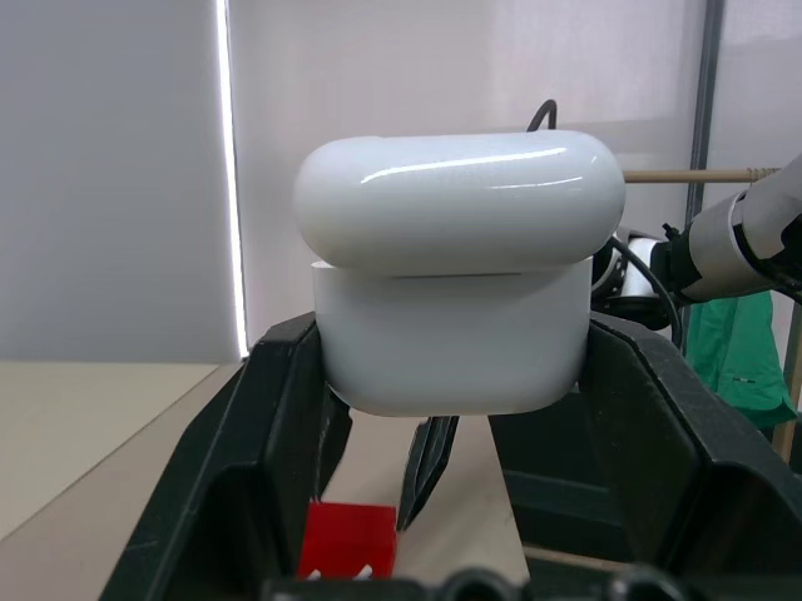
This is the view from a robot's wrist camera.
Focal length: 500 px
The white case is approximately 4.8 centimetres in width.
